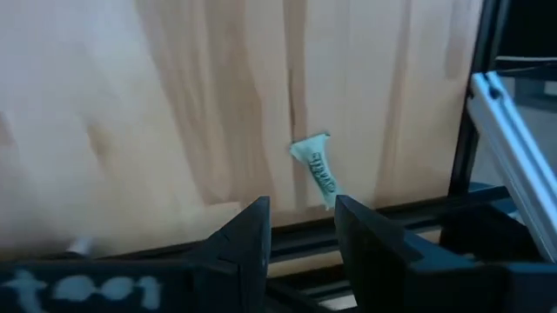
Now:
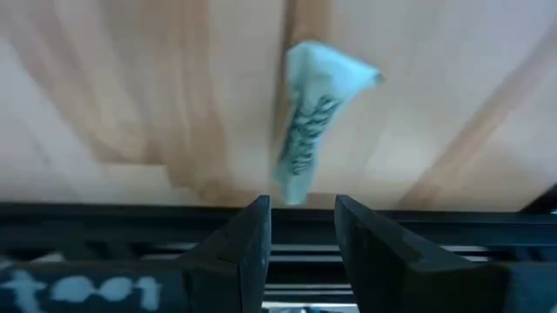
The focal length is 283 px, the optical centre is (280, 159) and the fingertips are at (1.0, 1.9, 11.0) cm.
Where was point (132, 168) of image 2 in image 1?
[221, 206]
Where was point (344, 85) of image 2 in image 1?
[314, 147]
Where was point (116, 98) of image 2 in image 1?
[220, 162]
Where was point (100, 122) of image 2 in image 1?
[210, 176]
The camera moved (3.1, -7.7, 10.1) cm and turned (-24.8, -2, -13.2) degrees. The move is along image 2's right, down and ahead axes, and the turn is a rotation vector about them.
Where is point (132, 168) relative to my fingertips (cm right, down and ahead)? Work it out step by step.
Match in image 1: (221, 206)
Lens distortion: small
With the camera's turn undone = (221, 206) rotated by (24.8, 2, 13.2) degrees = (235, 68)
Disparity in x = 235 - 132 = 103 px
Pixels from centre = 235 - 280 = -45 px
Depth = (focal length * move right - pixels from centre * move ahead) / disparity = (283 * 3.1 - (-45) * 10.1) / 103 = (877.3 - (-454.5)) / 103 = 1331.8 / 103 = 12.9 cm
Right of the camera = (x - centre x) * depth / focal length = (132 - 280) * 12.9 / 283 = -6.7 cm
Down from the camera = (y - centre y) * depth / focal length = (168 - 159) * 12.9 / 283 = 0.4 cm
Offset = (right, down, depth) - fingertips = (-6.7, 0.4, 12.9) - (1.0, 1.9, 11.0) = (-7.7, -1.5, 1.9) cm
Between the fingers? no
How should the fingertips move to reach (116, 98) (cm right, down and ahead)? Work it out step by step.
Match in image 1: (220, 162)
Lens distortion: small
With the camera's turn undone = (220, 162) rotated by (24.8, 2, 13.2) degrees = (241, 19)
Disparity in x = 241 - 116 = 125 px
Pixels from centre = 241 - 280 = -39 px
Depth = (focal length * move right - pixels from centre * move ahead) / disparity = (283 * 3.1 - (-39) * 10.1) / 125 = (877.3 - (-393.9)) / 125 = 1271.2 / 125 = 10.2 cm
Right of the camera = (x - centre x) * depth / focal length = (116 - 280) * 10.2 / 283 = -5.9 cm
Down from the camera = (y - centre y) * depth / focal length = (98 - 159) * 10.2 / 283 = -2.2 cm
Offset = (right, down, depth) - fingertips = (-5.9, -2.2, 10.2) - (1.0, 1.9, 11.0) = (-6.9, -4.1, -0.8) cm
Between the fingers? no
